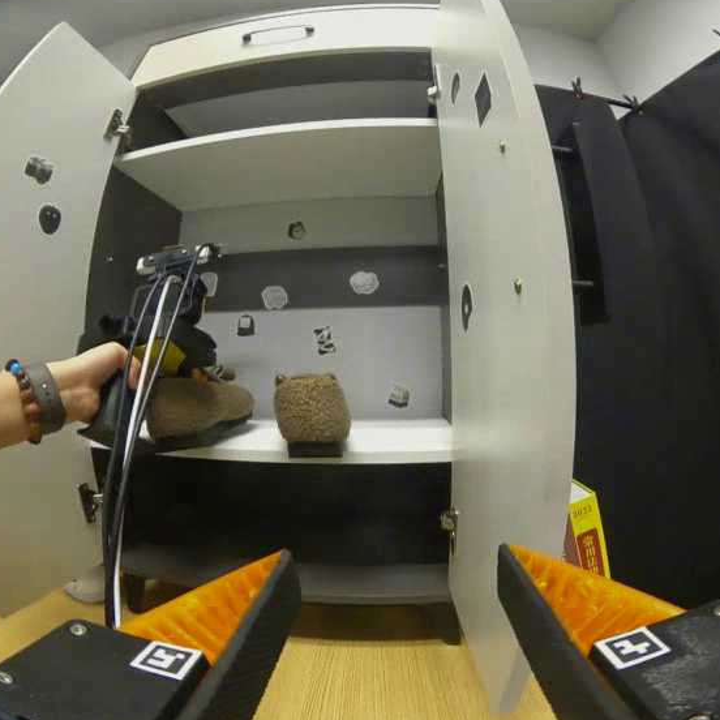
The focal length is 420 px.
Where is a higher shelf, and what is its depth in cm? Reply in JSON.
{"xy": [281, 158], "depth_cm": 54.7}
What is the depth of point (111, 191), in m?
0.475
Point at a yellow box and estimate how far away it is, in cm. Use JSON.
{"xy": [587, 531], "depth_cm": 46.6}
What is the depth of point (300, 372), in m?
0.753
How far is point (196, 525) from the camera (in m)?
0.575
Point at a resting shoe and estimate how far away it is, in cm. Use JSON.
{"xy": [312, 406], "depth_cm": 40.2}
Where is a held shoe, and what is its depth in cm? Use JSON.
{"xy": [198, 408], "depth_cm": 42.4}
